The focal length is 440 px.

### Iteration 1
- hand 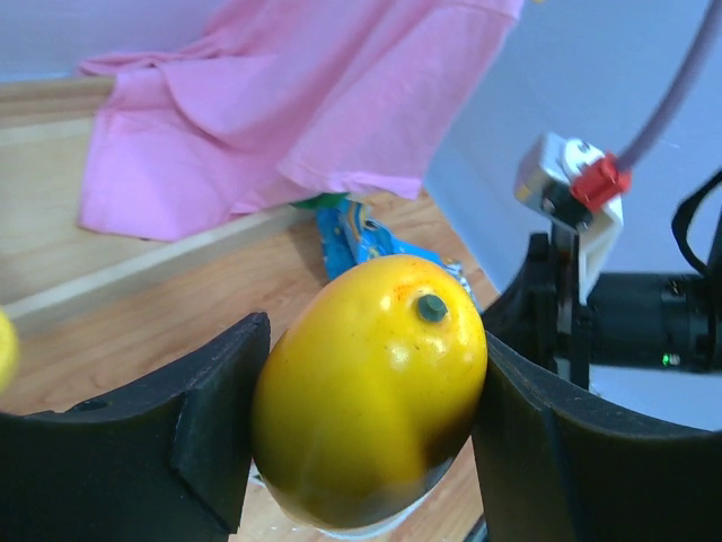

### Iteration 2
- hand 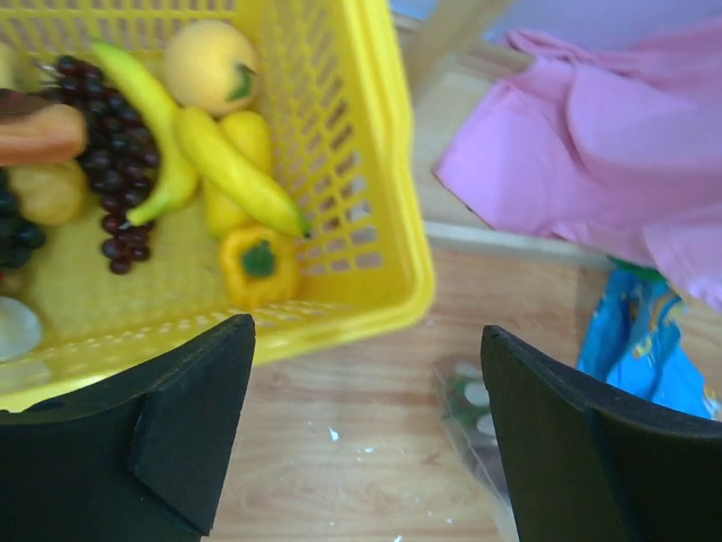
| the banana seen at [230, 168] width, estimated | 0.03 metres |
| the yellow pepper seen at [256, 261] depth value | 0.36 metres |
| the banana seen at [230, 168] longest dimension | 0.14 metres |
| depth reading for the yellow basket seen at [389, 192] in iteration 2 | 0.24 metres |
